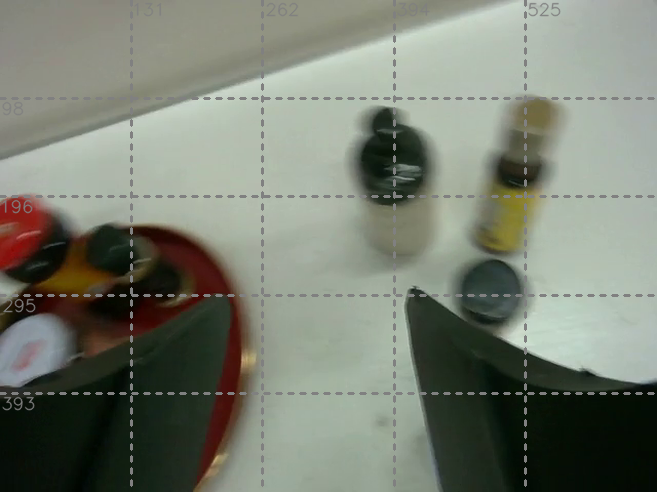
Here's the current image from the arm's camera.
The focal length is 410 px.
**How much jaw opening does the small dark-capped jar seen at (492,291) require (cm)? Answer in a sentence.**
The width of the small dark-capped jar seen at (492,291) is 3.6 cm.

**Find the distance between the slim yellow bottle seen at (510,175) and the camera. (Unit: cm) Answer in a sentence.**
The z-distance from the camera to the slim yellow bottle seen at (510,175) is 25.8 cm.

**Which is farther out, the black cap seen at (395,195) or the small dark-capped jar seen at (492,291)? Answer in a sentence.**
From the camera's viewpoint, the farther of the black cap seen at (395,195) and the small dark-capped jar seen at (492,291) is the black cap.

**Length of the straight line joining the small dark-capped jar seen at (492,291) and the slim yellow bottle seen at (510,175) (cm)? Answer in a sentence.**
The slim yellow bottle seen at (510,175) lies at a distance from the small dark-capped jar seen at (492,291) of about 7.9 cm.

